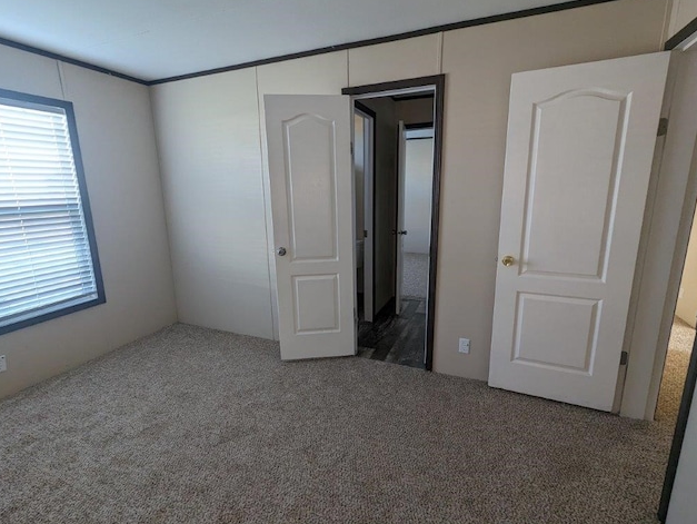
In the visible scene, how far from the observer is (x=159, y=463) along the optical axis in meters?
1.79

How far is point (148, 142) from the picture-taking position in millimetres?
3277

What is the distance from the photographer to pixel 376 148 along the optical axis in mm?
3431

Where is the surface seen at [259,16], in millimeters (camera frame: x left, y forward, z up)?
(543, 2022, 1506)

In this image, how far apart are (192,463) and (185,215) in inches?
93.9

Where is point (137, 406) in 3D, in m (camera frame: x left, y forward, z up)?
(1.45, 2.28, -0.99)

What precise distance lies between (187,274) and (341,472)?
2666 mm

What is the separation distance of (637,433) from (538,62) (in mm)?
2290

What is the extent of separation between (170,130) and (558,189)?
11.0ft

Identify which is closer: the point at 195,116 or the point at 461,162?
the point at 461,162

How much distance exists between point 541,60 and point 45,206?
12.0ft

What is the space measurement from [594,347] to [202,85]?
369 centimetres

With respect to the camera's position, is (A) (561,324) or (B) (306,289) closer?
(A) (561,324)

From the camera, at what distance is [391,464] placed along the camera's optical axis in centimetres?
175

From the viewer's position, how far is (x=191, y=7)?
6.27 feet

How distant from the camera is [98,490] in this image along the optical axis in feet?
5.38

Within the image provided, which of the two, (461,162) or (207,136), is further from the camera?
(207,136)

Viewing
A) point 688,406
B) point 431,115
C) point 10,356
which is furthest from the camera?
point 431,115

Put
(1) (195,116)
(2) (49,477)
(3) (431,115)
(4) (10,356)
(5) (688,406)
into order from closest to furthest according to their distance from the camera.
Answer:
1. (5) (688,406)
2. (2) (49,477)
3. (4) (10,356)
4. (1) (195,116)
5. (3) (431,115)

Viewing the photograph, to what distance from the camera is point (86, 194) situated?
2.80 m

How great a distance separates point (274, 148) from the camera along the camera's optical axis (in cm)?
250

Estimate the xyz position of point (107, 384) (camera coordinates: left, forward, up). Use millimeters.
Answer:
(1856, 2554, -941)

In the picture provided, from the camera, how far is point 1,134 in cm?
232
